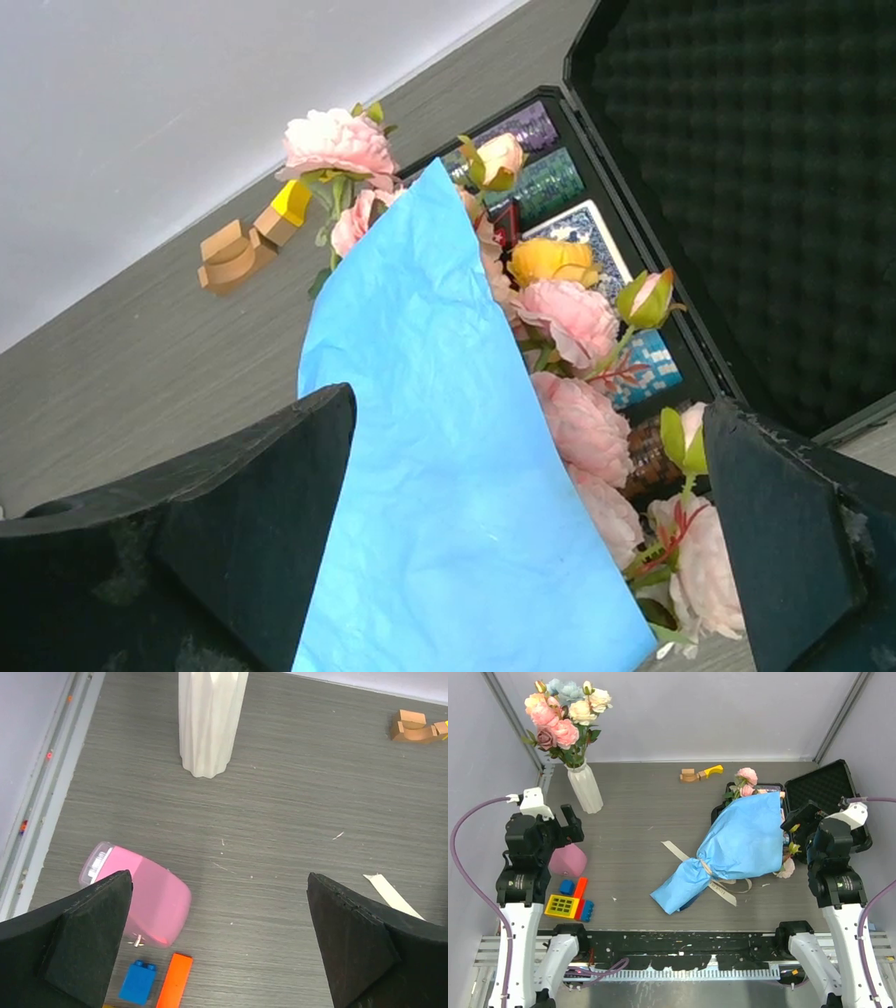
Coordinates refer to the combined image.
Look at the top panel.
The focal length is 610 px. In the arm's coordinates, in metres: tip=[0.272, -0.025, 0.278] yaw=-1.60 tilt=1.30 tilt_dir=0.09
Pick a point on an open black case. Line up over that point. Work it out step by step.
Open black case: at (851, 183)
Where the gripper would land: (665, 499)
Error right in the picture ≈ 0.108 m
Error up in the picture ≈ 0.146 m
Picture right, in the arm's axes = (cos(yaw), sin(yaw)) = (cos(-1.60), sin(-1.60)) = (-0.029, -1.000)
Picture up, in the arm's axes = (-sin(yaw), cos(yaw)) = (1.000, -0.029)
Move = error right · picture right + error up · picture up = 0.108 · (-0.029, -1.000) + 0.146 · (1.000, -0.029) = (0.143, -0.112) m
New position = tip + move = (0.272, -0.025) + (0.143, -0.112) = (0.415, -0.137) m
Length of the move = √(0.143² + (-0.112)²) = 0.182 m
Lined up to begin with (within 0.02 m)? 0.182 ≥ 0.02, so no
